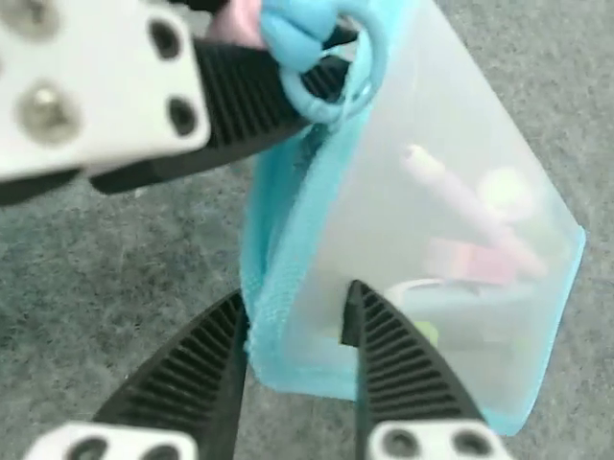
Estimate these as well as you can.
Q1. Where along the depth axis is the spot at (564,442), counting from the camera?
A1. Around 23.2 centimeters

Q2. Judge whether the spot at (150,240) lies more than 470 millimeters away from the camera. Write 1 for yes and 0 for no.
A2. 0

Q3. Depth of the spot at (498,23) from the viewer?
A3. Around 29.5 centimeters

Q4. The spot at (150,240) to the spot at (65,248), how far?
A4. Around 3.4 centimeters

